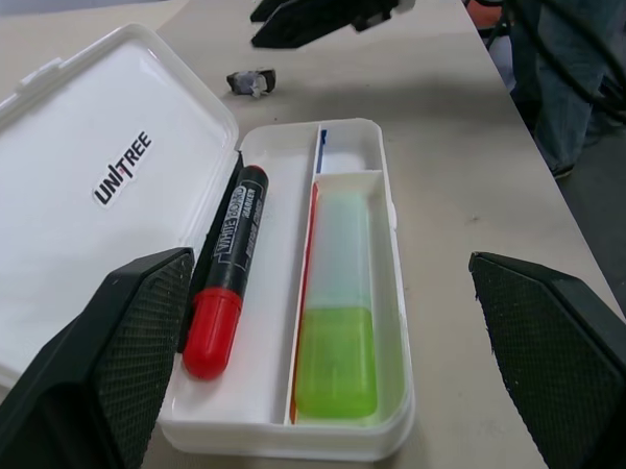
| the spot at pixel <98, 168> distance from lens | 6.1 inches |
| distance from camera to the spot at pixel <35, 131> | 5.5 inches |
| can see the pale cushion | no |
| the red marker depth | 6.4 inches |
